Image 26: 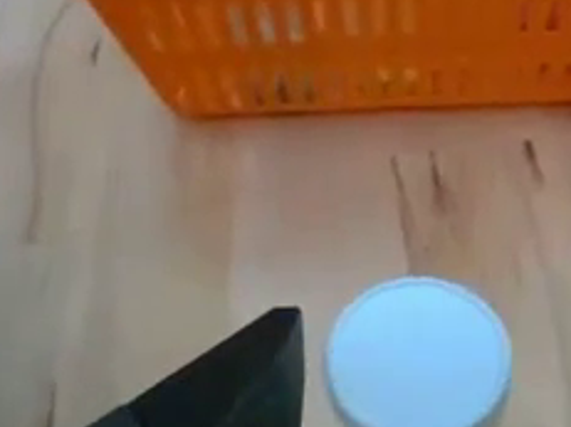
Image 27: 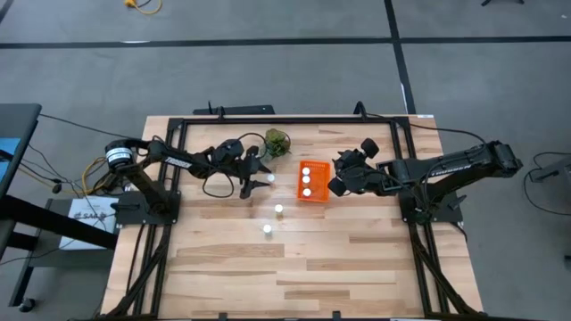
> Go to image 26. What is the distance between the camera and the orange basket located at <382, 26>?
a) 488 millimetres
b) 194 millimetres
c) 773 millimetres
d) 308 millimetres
b) 194 millimetres
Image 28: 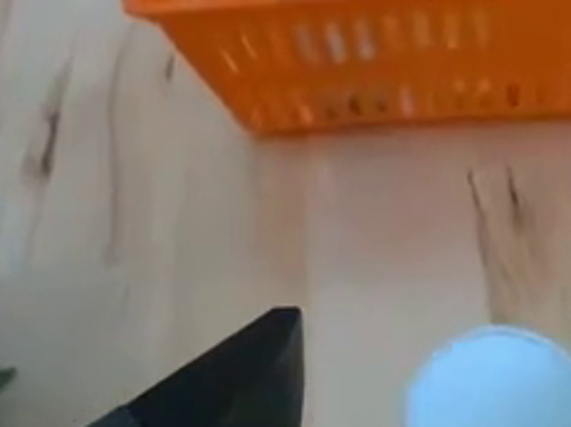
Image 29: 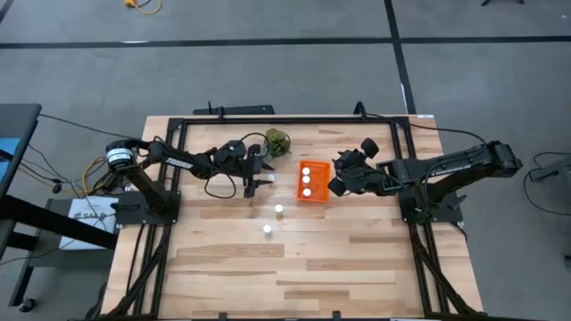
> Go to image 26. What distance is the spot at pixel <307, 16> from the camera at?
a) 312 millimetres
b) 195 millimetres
b) 195 millimetres
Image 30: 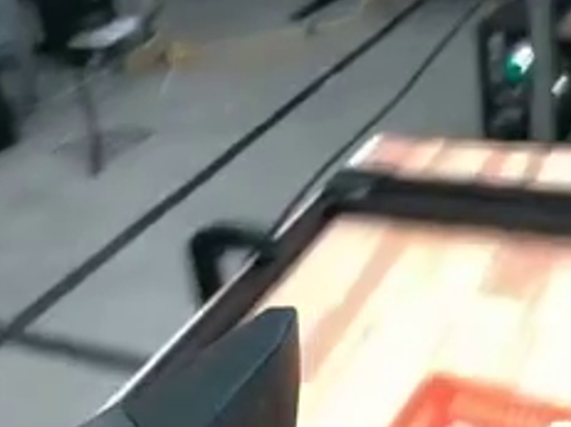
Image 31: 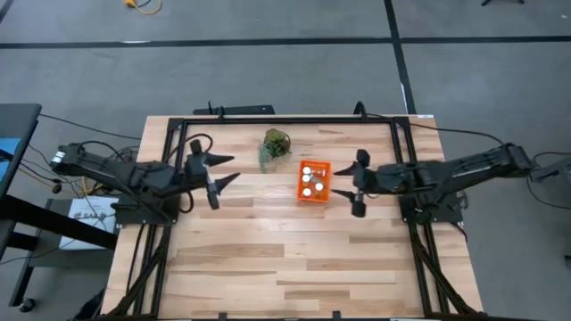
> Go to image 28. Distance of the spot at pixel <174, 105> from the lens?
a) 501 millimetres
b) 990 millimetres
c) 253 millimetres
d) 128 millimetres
c) 253 millimetres
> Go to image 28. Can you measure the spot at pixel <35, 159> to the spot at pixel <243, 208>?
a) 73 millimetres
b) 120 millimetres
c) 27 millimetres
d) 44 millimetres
a) 73 millimetres
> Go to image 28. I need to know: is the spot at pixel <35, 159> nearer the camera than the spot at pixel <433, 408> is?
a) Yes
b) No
b) No
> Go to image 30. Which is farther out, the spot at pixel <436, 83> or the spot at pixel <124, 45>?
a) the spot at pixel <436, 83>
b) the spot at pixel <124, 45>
b) the spot at pixel <124, 45>
